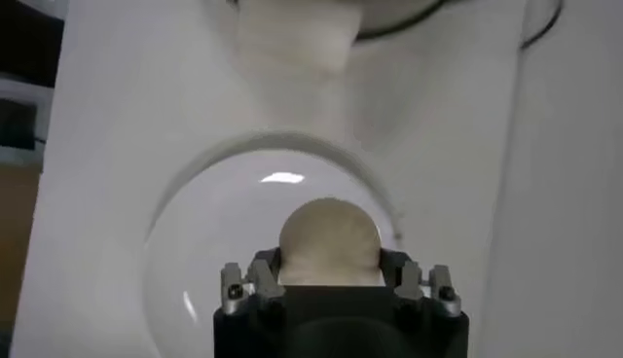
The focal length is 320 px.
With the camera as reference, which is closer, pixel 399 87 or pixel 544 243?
pixel 544 243

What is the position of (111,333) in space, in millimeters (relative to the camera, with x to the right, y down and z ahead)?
(-261, 196, 405)

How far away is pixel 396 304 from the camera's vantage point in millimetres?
148

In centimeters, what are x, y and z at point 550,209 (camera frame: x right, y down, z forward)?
(27.8, 3.5, 37.3)

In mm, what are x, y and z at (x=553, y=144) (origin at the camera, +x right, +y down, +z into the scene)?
(296, -45, 393)

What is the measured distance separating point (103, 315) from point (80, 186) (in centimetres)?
16.7

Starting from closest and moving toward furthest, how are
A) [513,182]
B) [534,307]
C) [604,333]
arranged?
1. [604,333]
2. [534,307]
3. [513,182]

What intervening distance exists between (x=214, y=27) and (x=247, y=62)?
6.2 cm

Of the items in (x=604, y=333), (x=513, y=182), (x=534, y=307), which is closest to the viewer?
(x=604, y=333)

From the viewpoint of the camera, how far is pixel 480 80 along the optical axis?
507 mm

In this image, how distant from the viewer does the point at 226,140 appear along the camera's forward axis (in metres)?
0.43

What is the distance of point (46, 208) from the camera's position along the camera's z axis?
0.39 m

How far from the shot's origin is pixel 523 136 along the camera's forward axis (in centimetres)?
43.4

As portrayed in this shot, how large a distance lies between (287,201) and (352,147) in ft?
0.41

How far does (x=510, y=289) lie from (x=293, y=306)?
0.35 metres

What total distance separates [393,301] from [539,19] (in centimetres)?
50.4

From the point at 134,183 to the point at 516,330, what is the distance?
49.7 cm

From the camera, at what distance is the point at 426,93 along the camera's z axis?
488mm

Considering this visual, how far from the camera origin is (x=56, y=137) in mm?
390

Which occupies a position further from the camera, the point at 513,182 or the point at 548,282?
the point at 513,182

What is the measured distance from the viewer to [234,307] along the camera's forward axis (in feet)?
0.46

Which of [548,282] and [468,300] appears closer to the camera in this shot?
[548,282]

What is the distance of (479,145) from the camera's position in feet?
1.66
